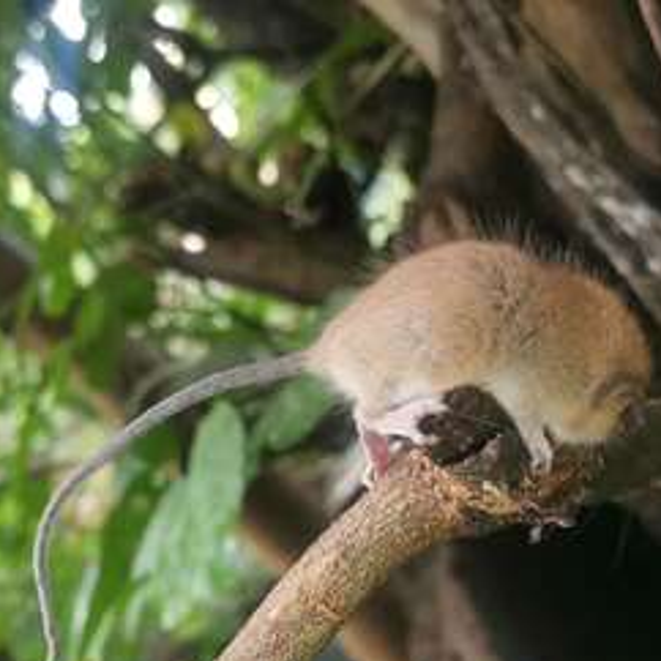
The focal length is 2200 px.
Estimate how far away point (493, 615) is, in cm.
58.6
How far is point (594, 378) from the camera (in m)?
0.45
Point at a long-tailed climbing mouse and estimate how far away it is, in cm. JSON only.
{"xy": [435, 356], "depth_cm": 45.8}
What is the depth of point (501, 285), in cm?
45.5
